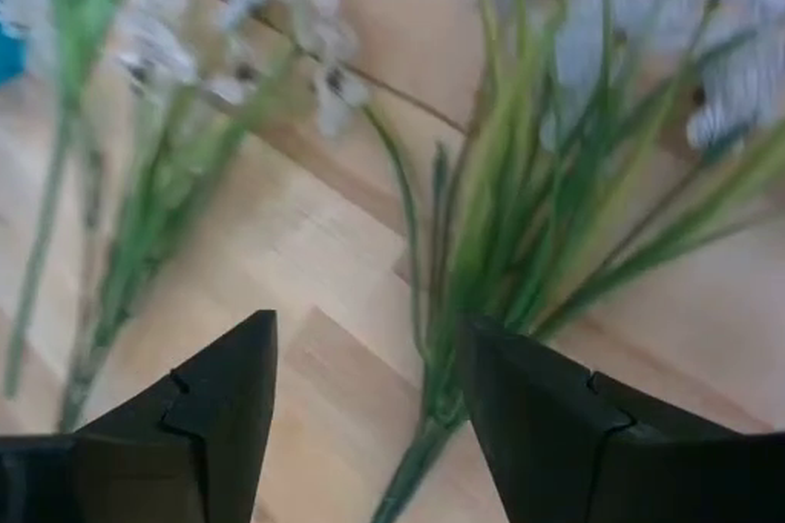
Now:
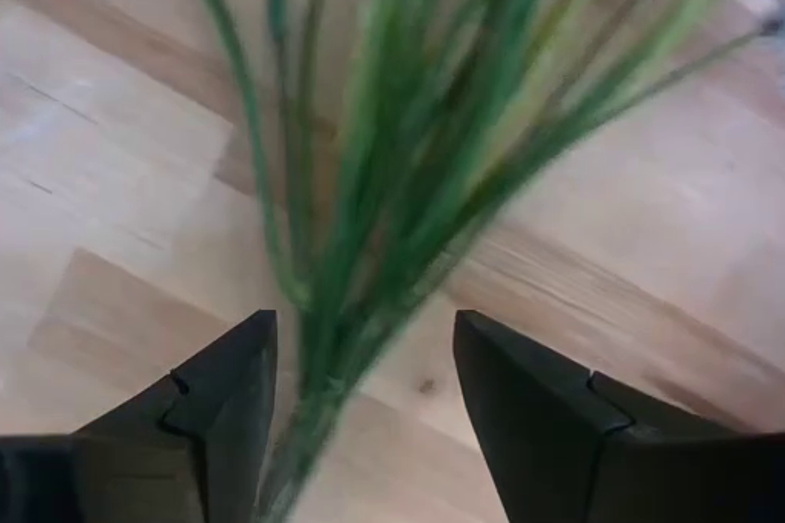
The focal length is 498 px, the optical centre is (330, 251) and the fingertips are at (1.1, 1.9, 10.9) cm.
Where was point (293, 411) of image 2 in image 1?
[412, 442]
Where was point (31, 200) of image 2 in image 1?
[295, 275]
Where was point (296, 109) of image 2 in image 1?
[442, 230]
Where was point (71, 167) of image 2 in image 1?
[317, 259]
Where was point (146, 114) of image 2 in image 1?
[358, 231]
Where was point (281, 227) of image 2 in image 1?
[422, 304]
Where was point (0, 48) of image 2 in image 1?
[292, 193]
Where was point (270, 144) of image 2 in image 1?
[426, 253]
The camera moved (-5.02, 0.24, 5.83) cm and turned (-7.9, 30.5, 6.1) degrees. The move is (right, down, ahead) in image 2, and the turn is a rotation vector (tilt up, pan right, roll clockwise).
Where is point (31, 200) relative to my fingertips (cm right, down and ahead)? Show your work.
In image 1: (295, 275)
Lens distortion: small
With the camera's turn undone = (295, 275) rotated by (7.9, -30.5, -6.1) degrees = (-13, 223)
Disparity in x = -13 − 31 = -44 px
Pixels from centre = -13 − 330 = -343 px
Depth = (focal length × move right − pixels from centre × move ahead) / disparity = (498 × (-5.02) − (-343) × 5.83) / (-44) = (-2499.96 − (-1999.69)) / (-44) = -500.27 / (-44) = 11.4 cm
Right of the camera = (x − centre x) × depth / focal length = (31 − 330) × 11.4 / 498 = -6.8 cm
Down from the camera = (y − centre y) × depth / focal length = (200 − 251) × 11.4 / 498 = -1.2 cm
Offset = (right, down, depth) − fingertips = (-6.8, -1.2, 11.4) − (1.1, 1.9, 10.9) = (-7.9, -3.1, 0.5) cm
Between the fingers? no
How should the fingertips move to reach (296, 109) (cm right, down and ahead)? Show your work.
In image 1: (442, 230)
Lens distortion: small
With the camera's turn undone = (442, 230) rotated by (7.9, -30.5, -6.1) degrees = (163, 160)
Disparity in x = 163 − 296 = -133 px
Pixels from centre = 163 − 330 = -167 px
Depth = (focal length × move right − pixels from centre × move ahead) / disparity = (498 × (-5.02) − (-167) × 5.83) / (-133) = (-2499.96 − (-973.61)) / (-133) = -1526.35 / (-133) = 11.5 cm
Right of the camera = (x − centre x) × depth / focal length = (296 − 330) × 11.5 / 498 = -0.8 cm
Down from the camera = (y − centre y) × depth / focal length = (109 − 251) × 11.5 / 498 = -3.3 cm
Offset = (right, down, depth) − fingertips = (-0.8, -3.3, 11.5) − (1.1, 1.9, 10.9) = (-1.9, -5.2, 0.6) cm
Between the fingers? no
